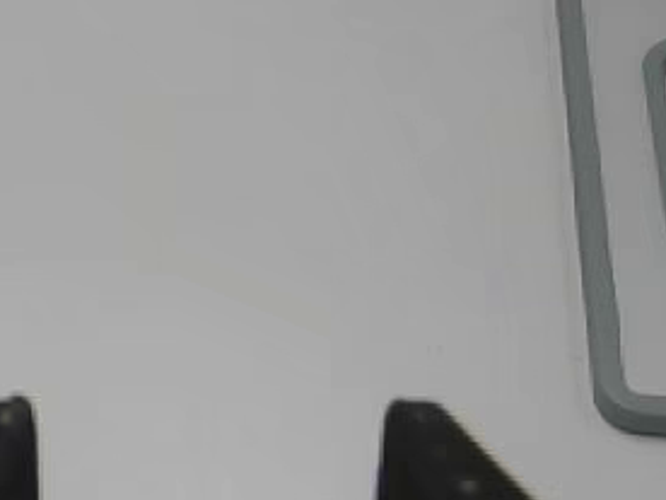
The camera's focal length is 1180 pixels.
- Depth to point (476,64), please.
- 47.5 cm.
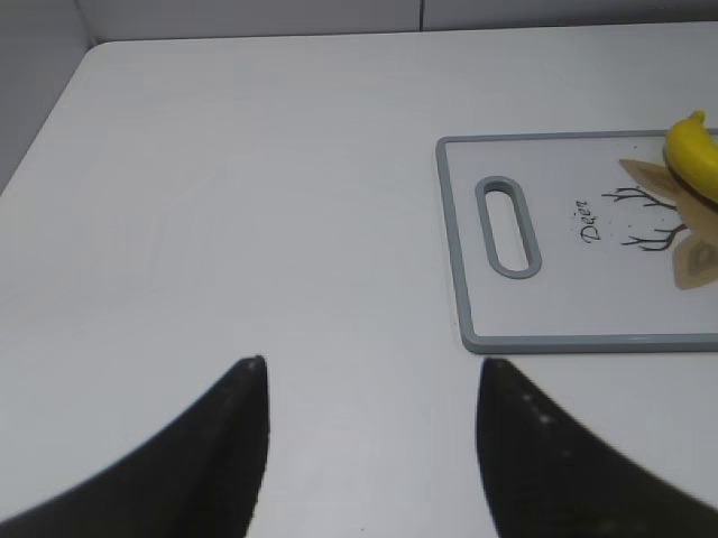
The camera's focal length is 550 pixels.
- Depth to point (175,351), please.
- 38.2 cm.
